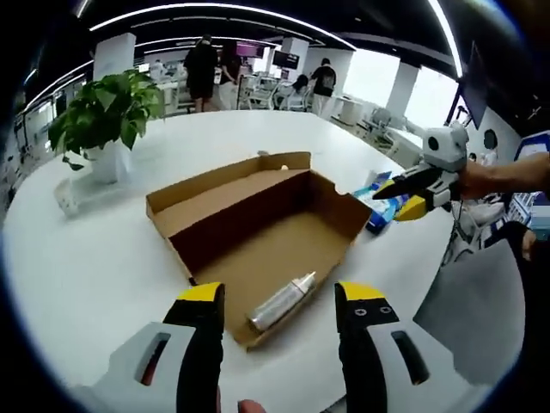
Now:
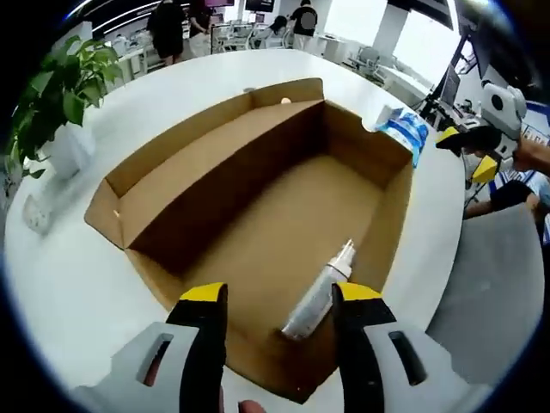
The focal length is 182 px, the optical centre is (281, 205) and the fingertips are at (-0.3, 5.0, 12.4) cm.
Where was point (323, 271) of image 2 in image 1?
[287, 286]
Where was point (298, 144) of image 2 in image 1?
[288, 201]
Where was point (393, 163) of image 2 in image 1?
[357, 218]
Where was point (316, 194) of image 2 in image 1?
[295, 237]
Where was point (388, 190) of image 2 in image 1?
[352, 238]
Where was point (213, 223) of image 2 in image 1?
[222, 243]
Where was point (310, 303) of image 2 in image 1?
[275, 307]
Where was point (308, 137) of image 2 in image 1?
[297, 196]
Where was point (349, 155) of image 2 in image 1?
[325, 211]
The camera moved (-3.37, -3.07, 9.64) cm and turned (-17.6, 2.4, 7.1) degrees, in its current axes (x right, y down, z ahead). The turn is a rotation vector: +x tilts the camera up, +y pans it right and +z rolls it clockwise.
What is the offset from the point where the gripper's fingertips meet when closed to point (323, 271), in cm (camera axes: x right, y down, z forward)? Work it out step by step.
Same point in image 1: (287, 286)
Lens distortion: small
With the camera's turn undone = (287, 286) rotated by (17.6, -2.4, -7.1) degrees = (285, 225)
Disparity in y = 225 - 271 = -46 px
Pixels from centre = 225 - 205 = 20 px
Depth = (focal length · move down - pixels from centre · move ahead) / disparity = (182 · (-3.07) - 20 · 9.64) / (-46) = (-558.74 - 192.8) / (-46) = -751.54 / (-46) = 16.3 cm
Right of the camera ≈ 4.0 cm
Down from the camera ≈ 6.4 cm
From the fingertips = (right, down, depth) - fingertips = (4.0, 6.4, 16.3) - (-0.3, 5.0, 12.4) = (4.3, 1.4, 3.9) cm
Would the fingertips close on that exact spot? no
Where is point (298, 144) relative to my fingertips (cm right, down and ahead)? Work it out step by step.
Same point in image 1: (288, 201)
Lens distortion: small
With the camera's turn undone = (288, 201) rotated by (17.6, -2.4, -7.1) degrees = (276, 143)
Disparity in x = 276 - 298 = -22 px
Pixels from centre = 276 - 281 = -5 px
Depth = (focal length · move right - pixels from centre · move ahead) / disparity = (182 · (-3.37) - (-5) · 9.64) / (-22) = (-613.34 - (-48.2)) / (-22) = -565.14 / (-22) = 25.7 cm
Right of the camera ≈ 2.5 cm
Down from the camera ≈ -8.9 cm
From the fingertips = (right, down, depth) - fingertips = (2.5, -8.9, 25.7) - (-0.3, 5.0, 12.4) = (2.8, -13.9, 13.3) cm
Would the fingertips close on that exact spot? no
